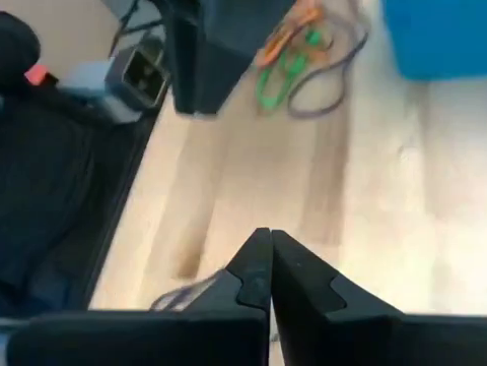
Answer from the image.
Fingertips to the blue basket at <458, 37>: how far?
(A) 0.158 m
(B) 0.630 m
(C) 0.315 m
A
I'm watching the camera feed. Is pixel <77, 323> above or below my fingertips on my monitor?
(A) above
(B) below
B
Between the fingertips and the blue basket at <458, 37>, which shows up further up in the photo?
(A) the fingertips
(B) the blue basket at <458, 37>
B
